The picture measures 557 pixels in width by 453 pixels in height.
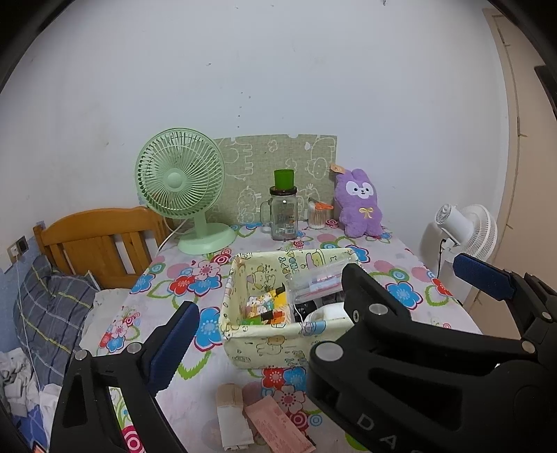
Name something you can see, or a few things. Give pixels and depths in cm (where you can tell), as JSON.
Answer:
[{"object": "green desk fan", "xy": [181, 185], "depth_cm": 40.4}, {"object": "wooden headboard", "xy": [101, 240], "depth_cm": 63.5}, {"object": "purple plush rabbit", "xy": [360, 206], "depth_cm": 57.0}, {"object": "pink packet", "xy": [279, 429]}, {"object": "pale yellow fabric basket", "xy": [265, 348], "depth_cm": 22.1}, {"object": "glass jar", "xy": [284, 216]}]

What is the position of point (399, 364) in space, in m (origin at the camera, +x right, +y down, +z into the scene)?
(0.034, 0.035, 0.048)

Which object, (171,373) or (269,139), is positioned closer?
(171,373)

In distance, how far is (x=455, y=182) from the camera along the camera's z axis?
0.68m

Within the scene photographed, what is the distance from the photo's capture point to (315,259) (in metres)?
0.34

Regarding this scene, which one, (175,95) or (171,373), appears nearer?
(171,373)

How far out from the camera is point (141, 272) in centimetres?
71.9

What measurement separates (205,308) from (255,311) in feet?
0.38

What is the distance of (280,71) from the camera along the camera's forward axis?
1.578 feet

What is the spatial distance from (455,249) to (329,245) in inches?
21.29

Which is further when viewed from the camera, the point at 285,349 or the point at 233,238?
the point at 233,238

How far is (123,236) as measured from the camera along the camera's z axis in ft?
2.11

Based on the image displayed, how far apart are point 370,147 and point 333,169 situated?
0.515 ft

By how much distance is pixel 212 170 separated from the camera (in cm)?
42.2

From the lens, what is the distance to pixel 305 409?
0.20 meters

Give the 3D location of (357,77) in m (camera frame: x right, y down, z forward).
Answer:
(0.239, -0.525, 0.494)

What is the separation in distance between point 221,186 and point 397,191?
61.0cm

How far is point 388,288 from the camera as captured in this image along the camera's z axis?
0.39 m
